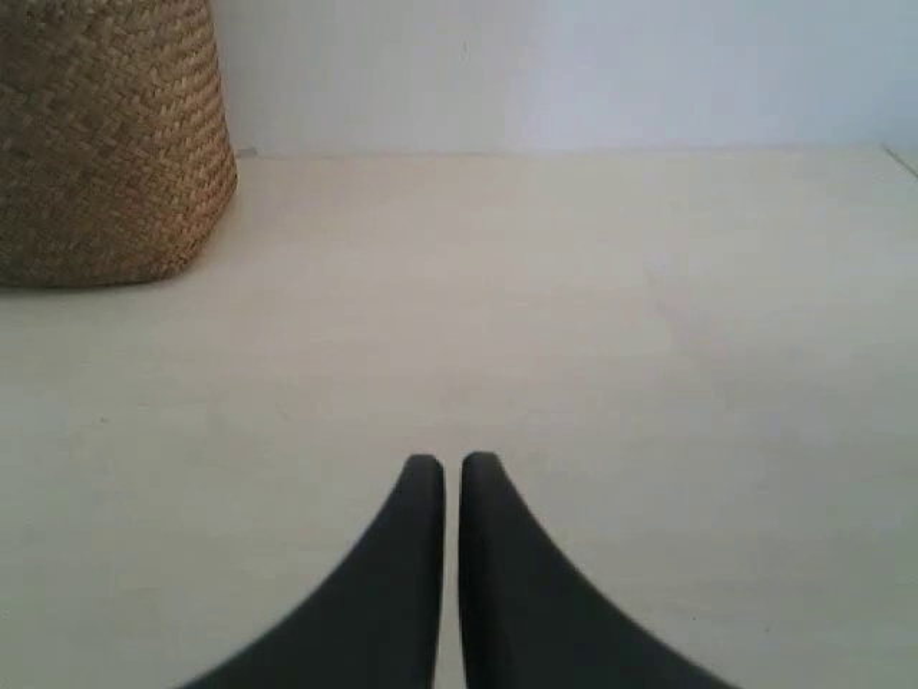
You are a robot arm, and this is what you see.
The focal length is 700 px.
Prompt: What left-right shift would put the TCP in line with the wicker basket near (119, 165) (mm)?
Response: Left 205 millimetres

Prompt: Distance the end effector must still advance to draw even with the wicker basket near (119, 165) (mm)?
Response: 348 millimetres

